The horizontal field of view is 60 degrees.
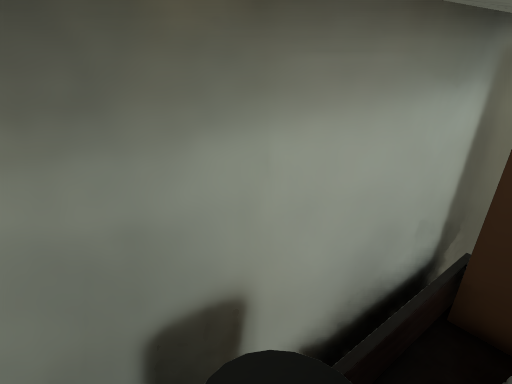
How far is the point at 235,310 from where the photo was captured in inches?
12.56

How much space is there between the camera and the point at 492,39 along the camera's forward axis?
487 millimetres

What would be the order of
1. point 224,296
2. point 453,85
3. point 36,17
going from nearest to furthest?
point 36,17
point 224,296
point 453,85

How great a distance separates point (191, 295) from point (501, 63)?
0.48 meters

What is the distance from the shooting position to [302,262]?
0.36 metres

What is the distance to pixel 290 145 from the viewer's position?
292 mm

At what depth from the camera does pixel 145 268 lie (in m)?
0.24

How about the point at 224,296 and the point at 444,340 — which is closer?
the point at 224,296

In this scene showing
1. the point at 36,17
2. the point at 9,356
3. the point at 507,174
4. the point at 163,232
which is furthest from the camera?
the point at 507,174

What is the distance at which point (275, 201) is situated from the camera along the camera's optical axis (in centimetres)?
30.4

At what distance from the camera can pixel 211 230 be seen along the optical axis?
0.27 metres

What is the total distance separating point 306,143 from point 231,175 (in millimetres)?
70

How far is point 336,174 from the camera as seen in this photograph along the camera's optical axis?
0.35m

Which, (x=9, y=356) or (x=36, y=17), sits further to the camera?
(x=9, y=356)

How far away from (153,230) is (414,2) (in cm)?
26.1

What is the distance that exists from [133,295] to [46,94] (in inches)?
4.67

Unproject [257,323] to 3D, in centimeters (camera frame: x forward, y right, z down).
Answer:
(34.9, 0.1, 10.4)

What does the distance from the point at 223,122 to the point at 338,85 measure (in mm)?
106

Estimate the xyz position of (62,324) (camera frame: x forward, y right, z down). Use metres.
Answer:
(0.213, -0.093, 0.064)

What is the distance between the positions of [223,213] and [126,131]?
8.9 centimetres

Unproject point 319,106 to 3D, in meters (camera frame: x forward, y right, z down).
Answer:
(0.299, 0.043, -0.058)

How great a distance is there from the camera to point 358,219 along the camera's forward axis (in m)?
0.41
